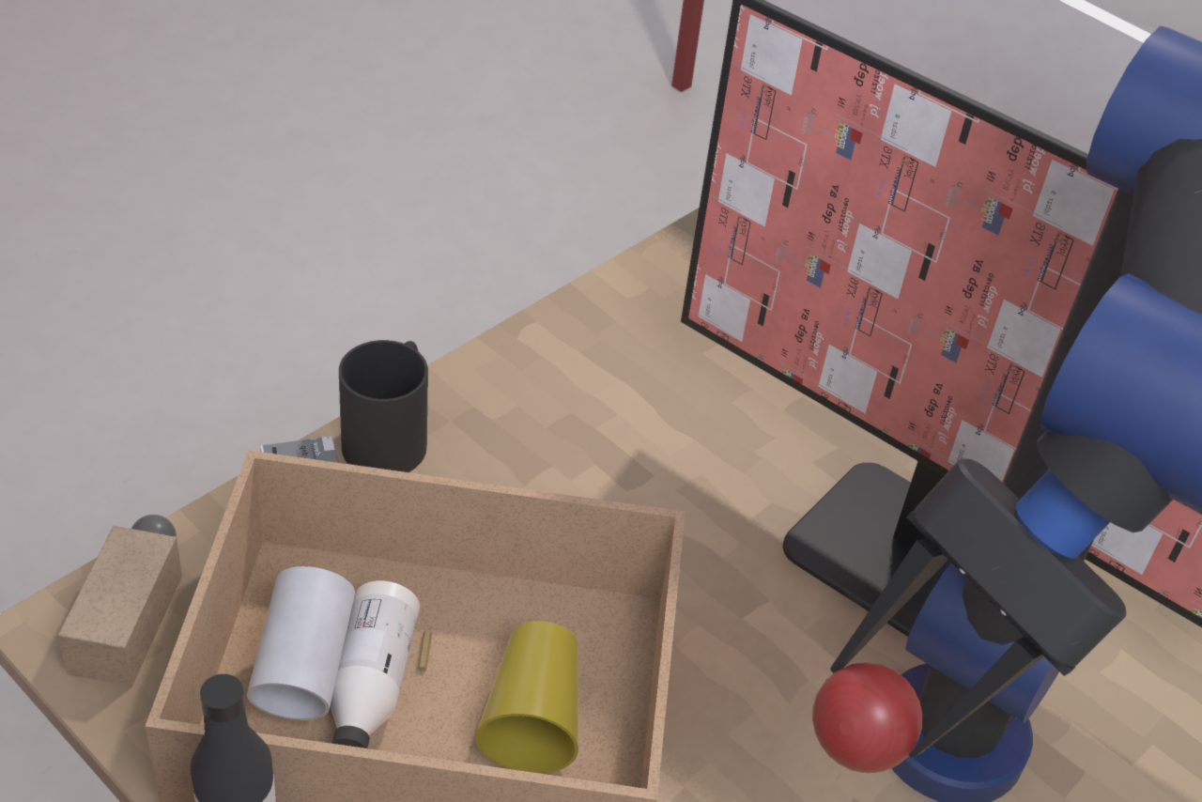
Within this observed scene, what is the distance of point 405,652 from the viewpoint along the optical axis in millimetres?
1417

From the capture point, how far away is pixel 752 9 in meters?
1.36

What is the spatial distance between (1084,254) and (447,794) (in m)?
0.66

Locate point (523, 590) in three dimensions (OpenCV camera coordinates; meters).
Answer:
(-0.073, 0.179, 1.527)

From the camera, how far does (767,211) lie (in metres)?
1.47

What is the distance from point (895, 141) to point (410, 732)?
652mm

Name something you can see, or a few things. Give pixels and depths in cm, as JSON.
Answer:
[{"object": "bottle", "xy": [373, 660], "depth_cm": 138.4}, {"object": "box", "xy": [120, 606], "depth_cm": 140.7}]

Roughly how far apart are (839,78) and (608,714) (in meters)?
0.59

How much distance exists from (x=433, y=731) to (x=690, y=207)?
6.637ft

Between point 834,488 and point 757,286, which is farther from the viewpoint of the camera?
point 834,488

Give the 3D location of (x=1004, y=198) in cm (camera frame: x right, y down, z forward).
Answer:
(32.4, -16.3, 129.8)

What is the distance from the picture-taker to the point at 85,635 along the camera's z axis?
1.38m

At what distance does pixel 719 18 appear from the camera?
3.81 meters

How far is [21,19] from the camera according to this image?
3.56 metres

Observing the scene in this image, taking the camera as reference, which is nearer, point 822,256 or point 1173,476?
point 1173,476

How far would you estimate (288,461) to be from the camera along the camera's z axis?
1.46 meters

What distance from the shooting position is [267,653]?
4.408ft

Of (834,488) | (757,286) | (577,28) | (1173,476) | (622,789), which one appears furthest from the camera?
(577,28)
